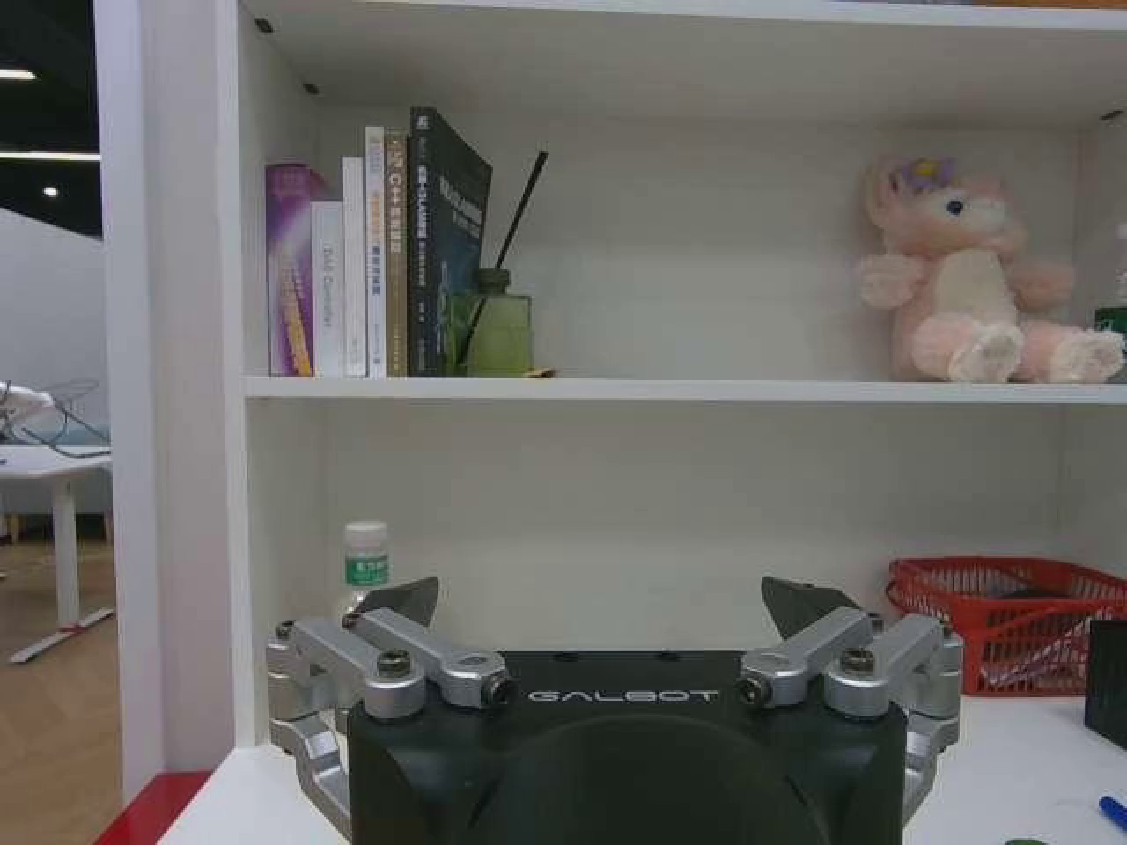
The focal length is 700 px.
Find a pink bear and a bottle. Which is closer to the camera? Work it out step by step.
Pink bear: at (957, 286), depth ≈ 76.9 cm
Bottle: at (365, 537), depth ≈ 65.8 cm
Compare the depths: 65.8 < 76.9
Answer: bottle
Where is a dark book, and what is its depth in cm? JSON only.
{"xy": [451, 176], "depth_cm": 72.0}
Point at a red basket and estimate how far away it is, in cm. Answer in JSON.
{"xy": [1023, 611], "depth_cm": 72.9}
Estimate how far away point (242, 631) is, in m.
0.599
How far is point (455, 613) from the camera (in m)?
0.884
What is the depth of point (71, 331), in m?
4.283
